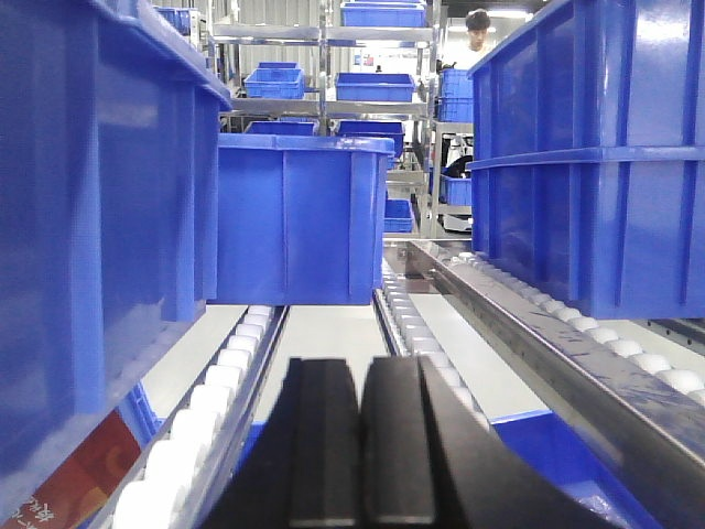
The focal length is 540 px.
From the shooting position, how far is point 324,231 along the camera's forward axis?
552 mm

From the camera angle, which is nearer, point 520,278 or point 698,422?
point 698,422

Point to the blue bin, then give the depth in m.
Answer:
(88,222), 0.211 m

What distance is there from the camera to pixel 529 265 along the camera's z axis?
698mm

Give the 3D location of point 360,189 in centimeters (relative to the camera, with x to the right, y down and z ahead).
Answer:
(0.9, -5.8, 54.9)

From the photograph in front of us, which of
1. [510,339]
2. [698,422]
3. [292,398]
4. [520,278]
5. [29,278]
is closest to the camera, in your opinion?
[292,398]

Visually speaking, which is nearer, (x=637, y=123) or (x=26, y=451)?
(x=26, y=451)

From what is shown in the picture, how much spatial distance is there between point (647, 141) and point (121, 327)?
0.489m

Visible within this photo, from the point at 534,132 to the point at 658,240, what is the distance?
7.77 inches

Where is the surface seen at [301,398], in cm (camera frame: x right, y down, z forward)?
(-0.9, 2.7, 9.8)

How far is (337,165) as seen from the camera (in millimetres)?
539

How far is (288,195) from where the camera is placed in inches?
21.27

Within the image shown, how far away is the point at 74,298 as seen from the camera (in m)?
0.214

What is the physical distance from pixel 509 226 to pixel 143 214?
1.931 ft

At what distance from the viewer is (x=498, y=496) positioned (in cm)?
7.0

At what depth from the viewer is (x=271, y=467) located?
0.263ft

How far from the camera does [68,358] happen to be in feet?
0.721

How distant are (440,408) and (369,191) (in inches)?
18.28
